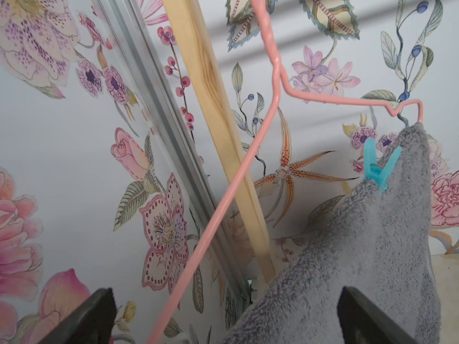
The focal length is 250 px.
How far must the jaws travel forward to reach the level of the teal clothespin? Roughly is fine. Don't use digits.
five inches

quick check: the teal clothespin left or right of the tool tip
right

